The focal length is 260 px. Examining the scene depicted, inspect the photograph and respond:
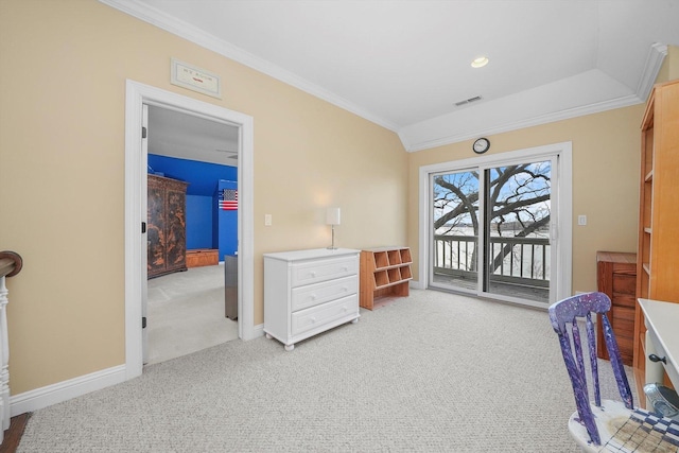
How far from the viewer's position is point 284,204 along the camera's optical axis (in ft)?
9.11

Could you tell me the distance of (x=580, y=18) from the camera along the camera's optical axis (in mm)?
1993

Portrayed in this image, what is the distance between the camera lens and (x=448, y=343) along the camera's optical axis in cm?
244

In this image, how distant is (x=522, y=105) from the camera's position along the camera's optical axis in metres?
3.22

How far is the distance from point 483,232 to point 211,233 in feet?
21.5

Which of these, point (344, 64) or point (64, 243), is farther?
point (344, 64)

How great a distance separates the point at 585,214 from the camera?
303 centimetres

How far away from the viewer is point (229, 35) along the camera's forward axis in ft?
7.27

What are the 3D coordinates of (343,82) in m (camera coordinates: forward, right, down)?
(2.96, 0.04, -1.62)

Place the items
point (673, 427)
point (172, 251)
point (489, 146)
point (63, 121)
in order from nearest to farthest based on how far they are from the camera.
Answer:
1. point (673, 427)
2. point (63, 121)
3. point (489, 146)
4. point (172, 251)

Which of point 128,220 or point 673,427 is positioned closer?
point 673,427

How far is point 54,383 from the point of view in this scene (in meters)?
1.62

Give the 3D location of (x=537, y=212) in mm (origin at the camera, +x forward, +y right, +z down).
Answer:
(3662, 2751, -192)

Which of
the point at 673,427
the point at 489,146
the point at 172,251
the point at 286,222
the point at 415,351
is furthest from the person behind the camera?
the point at 172,251

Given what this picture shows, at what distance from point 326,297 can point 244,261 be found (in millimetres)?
858

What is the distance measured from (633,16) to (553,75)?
89 cm

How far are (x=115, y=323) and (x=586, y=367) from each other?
11.5ft

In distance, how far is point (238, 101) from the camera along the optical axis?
242 cm

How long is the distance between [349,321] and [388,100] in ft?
9.10

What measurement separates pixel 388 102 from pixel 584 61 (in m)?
1.93

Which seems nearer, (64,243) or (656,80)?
(64,243)

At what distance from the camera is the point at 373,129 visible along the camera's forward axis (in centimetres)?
388

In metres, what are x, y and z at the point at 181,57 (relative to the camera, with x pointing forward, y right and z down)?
(2.11, -1.26, -1.35)
